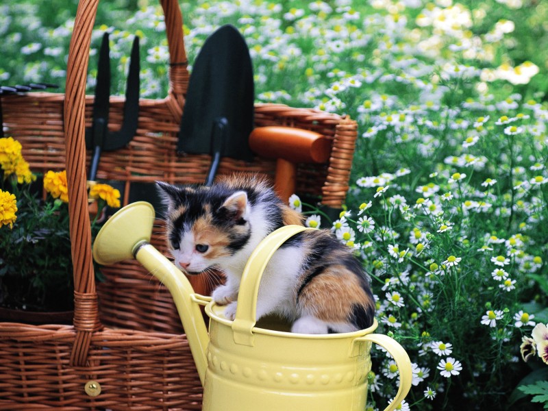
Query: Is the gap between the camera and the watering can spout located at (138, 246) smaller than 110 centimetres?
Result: yes
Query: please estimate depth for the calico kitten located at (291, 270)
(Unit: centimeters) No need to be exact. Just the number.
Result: 76
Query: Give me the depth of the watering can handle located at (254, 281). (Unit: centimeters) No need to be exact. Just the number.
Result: 69
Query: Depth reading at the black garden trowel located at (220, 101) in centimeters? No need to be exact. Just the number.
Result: 102
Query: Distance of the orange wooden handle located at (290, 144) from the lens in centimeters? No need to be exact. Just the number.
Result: 95
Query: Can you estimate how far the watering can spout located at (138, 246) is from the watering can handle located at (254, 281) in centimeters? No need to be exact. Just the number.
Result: 15
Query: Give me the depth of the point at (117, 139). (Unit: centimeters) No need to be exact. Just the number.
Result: 103
